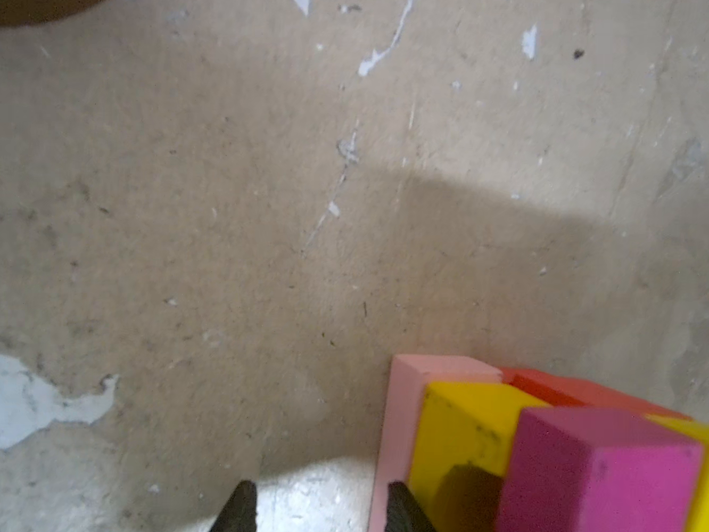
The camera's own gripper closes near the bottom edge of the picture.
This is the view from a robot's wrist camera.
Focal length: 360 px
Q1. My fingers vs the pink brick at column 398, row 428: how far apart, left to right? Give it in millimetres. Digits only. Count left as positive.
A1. -23

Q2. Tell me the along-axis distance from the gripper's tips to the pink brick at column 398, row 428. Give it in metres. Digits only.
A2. 0.016

